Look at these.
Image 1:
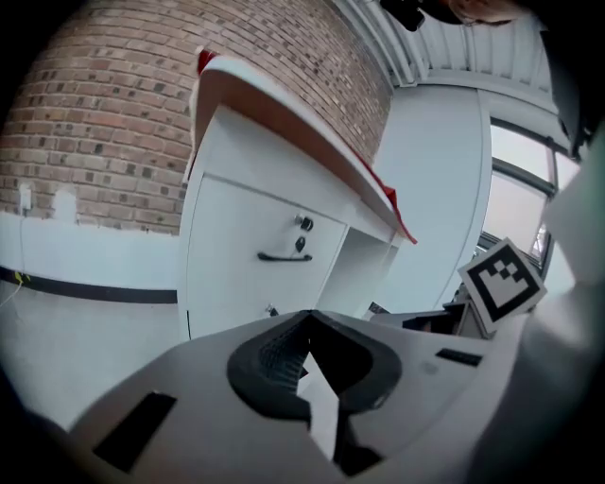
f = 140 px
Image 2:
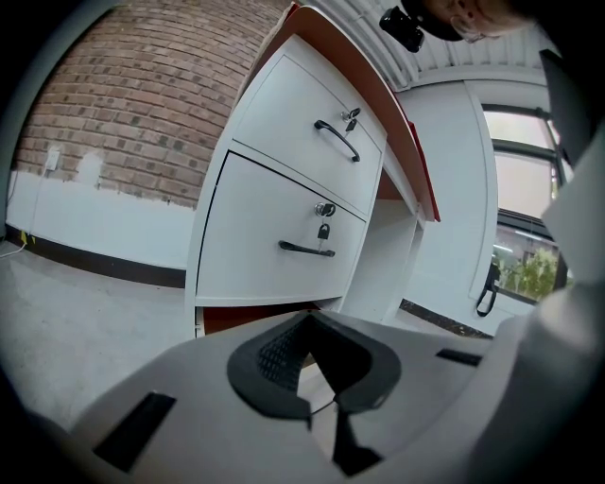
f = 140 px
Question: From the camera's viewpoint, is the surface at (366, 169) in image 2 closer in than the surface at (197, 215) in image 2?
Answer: no

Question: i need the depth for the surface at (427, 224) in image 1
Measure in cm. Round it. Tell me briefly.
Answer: 100cm.

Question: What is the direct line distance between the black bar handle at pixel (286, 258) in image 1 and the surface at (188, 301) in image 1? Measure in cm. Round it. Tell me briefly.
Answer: 16cm

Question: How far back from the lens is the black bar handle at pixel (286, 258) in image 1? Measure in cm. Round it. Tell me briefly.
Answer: 23cm, roughly.

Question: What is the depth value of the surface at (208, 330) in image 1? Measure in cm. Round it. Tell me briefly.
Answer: Roughly 19cm.

